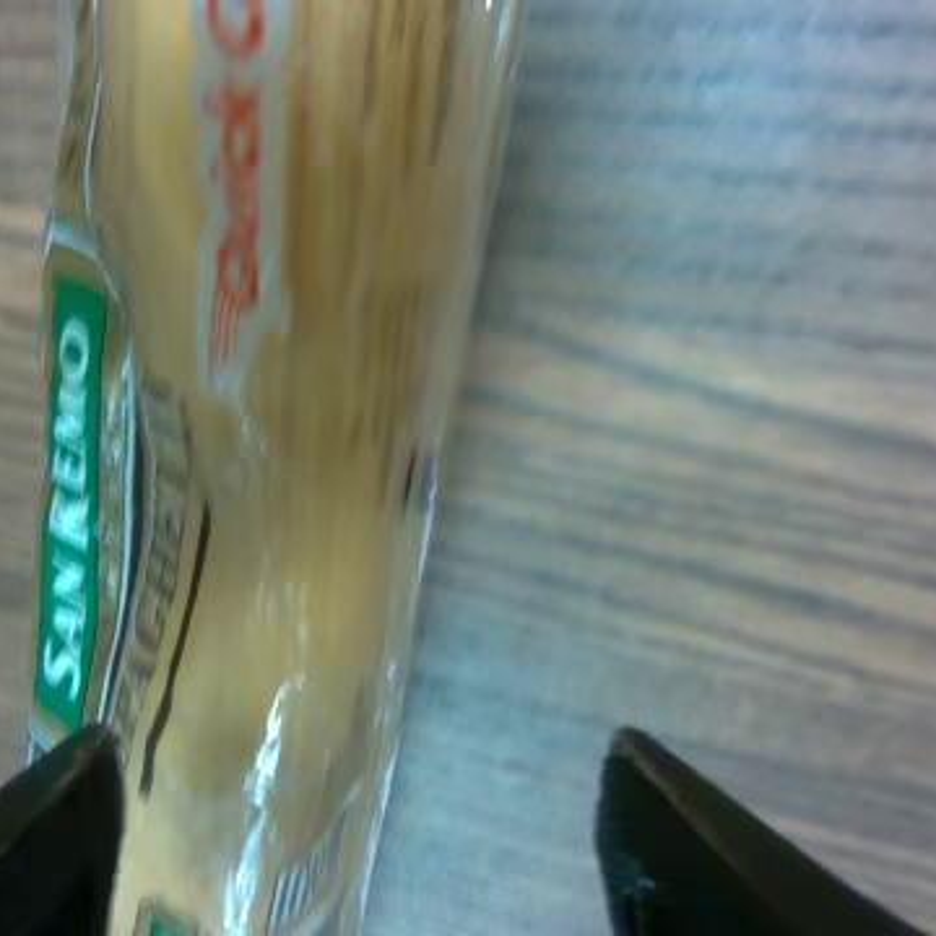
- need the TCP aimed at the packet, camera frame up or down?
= up
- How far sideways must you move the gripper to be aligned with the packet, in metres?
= left 0.008
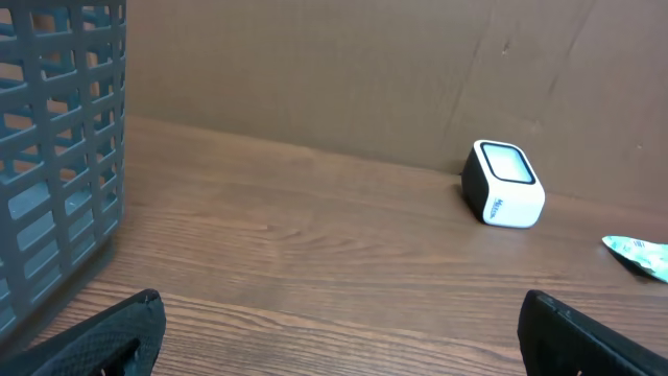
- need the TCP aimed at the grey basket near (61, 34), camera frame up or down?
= up
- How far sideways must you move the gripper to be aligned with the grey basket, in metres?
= left 0.149
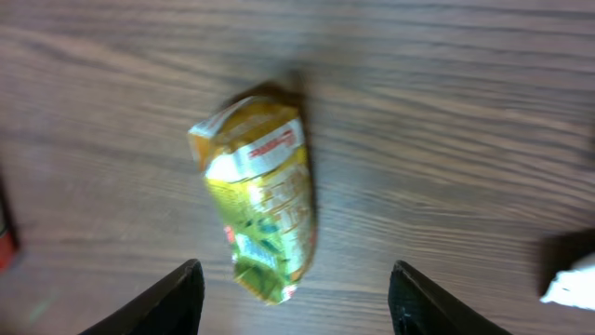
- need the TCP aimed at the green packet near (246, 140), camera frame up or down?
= up
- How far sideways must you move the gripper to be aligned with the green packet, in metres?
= left 0.024
